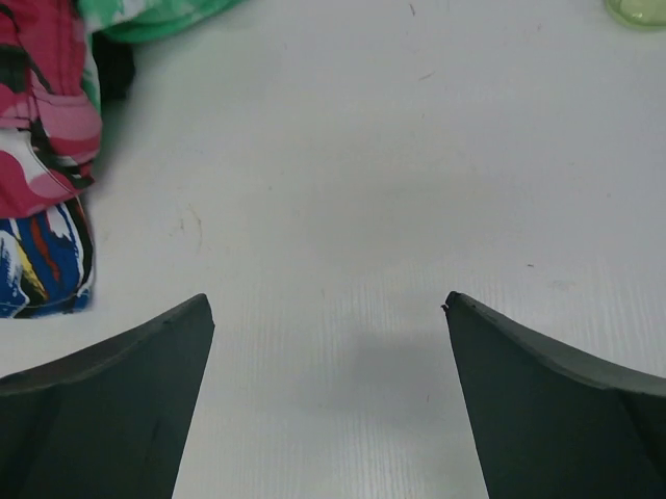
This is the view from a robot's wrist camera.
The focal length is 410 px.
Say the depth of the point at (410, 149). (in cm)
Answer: 31.9cm.
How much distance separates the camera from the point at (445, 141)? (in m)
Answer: 0.313m.
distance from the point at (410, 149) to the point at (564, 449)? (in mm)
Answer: 273mm.
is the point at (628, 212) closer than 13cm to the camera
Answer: No.
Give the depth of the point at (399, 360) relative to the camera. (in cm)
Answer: 28.9cm.
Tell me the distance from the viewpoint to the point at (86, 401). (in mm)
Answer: 74mm.
